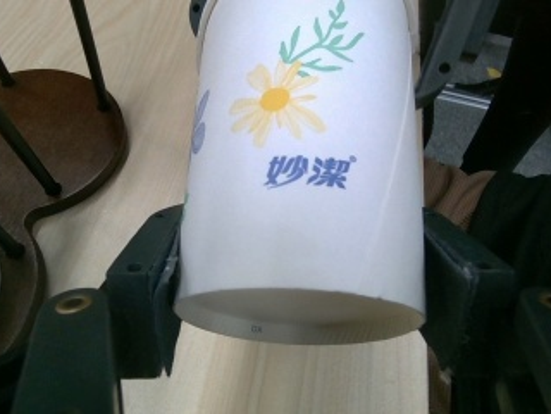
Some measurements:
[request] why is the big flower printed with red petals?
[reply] its petals are actually yellow
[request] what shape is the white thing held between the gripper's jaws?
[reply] roughly a cylinder
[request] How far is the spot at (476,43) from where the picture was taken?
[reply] Maybe 11.3 cm.
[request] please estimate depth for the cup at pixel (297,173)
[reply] Depth: 6.2 cm.
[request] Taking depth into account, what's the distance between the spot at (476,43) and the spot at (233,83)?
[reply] approx 8.2 cm
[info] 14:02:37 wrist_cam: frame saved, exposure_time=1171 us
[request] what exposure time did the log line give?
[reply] the log gives an exposure time of 1171 us.
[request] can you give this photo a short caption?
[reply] gripper holding a floral paper cup
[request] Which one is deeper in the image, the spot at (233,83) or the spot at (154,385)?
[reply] Probably the spot at (154,385).
